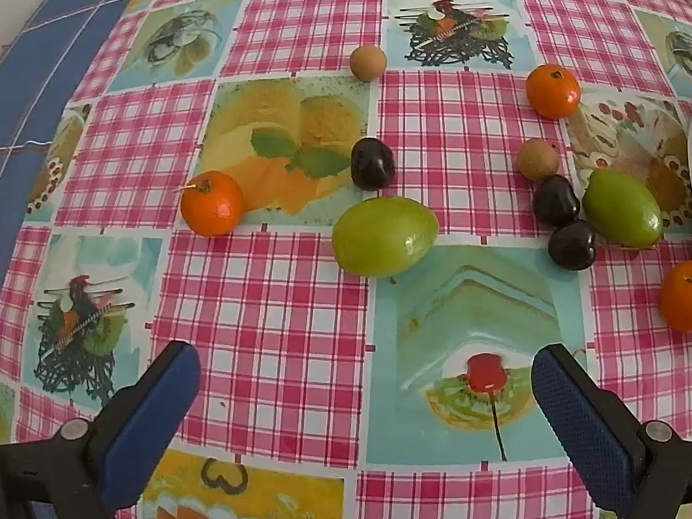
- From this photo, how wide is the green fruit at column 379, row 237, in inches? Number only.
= 2.0
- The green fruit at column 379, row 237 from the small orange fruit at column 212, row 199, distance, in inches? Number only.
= 3.7
